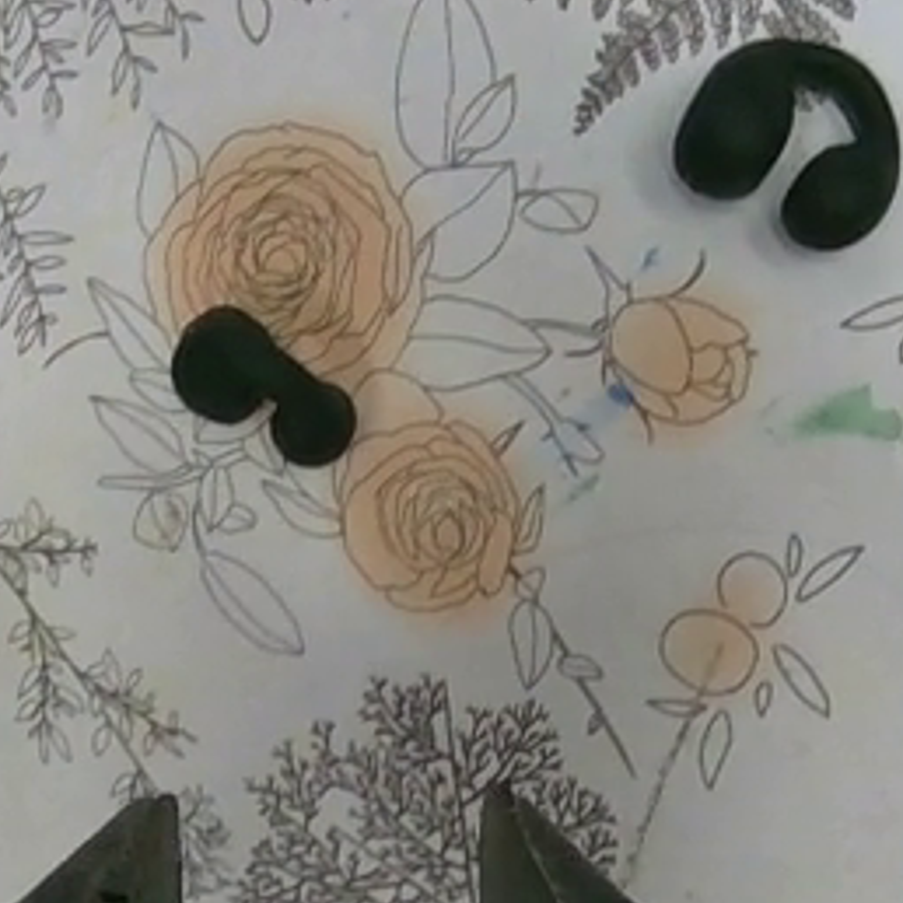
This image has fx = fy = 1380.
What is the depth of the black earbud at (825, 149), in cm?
16.5
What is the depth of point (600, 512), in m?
0.19
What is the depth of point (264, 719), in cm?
20.7
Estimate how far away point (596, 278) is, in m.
0.18
